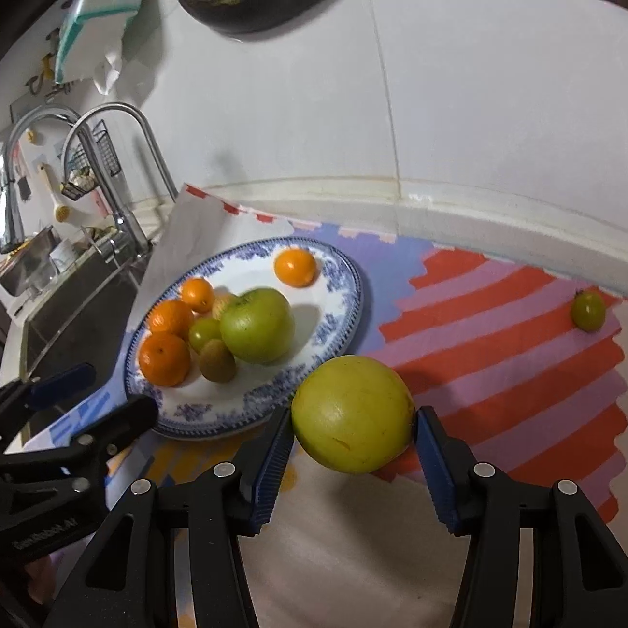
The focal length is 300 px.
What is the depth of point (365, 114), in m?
0.201
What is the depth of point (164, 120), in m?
0.296
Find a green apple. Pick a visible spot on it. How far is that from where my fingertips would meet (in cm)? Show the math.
Where the fingertips would meet: pixel (355, 414), depth ≈ 12.9 cm
Green apple: pixel (257, 325), depth ≈ 16.7 cm
Ahead = object depth - fingertip depth = 16.7 - 12.9 = 3.8 cm
Right of the fingertips ≈ -5.7 cm
Down from the fingertips ≈ -4.1 cm
Straight-line distance = √(ahead² + right² + down²) = √(3.8² + (-5.7)² + (-4.1)²) = 8.0 cm
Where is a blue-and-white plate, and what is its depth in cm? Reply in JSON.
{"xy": [349, 294], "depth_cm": 21.4}
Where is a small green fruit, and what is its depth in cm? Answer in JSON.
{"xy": [588, 310], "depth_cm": 15.7}
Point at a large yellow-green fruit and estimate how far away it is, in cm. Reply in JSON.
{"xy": [353, 412], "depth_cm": 10.0}
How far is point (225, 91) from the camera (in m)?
0.229
